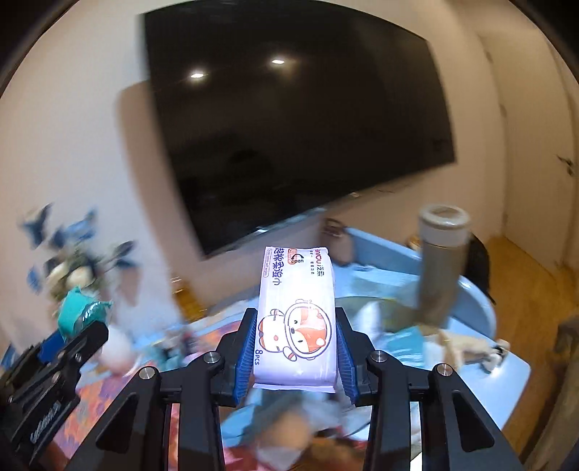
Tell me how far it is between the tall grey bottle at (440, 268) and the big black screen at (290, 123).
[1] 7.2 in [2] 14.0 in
[2] 14.0 in
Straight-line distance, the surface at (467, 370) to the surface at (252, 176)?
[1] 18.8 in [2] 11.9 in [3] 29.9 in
[1] 18.8 in
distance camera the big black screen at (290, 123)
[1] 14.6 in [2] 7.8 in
[1] 14.6 in
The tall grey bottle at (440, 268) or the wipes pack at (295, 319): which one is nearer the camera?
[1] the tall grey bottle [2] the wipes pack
[2] the wipes pack
